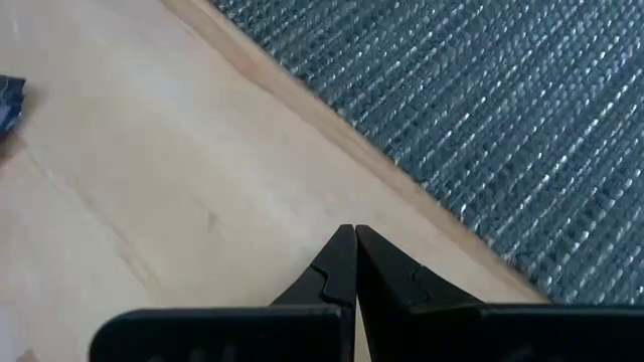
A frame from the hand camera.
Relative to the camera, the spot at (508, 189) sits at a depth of 11.6 cm.
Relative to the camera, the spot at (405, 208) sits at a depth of 11.7 cm.
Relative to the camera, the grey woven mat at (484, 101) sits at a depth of 12.8 cm.
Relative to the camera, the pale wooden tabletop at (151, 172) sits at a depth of 12.6 cm.
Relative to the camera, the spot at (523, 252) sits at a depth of 10.9 cm.
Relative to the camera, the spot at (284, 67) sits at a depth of 13.8 cm.
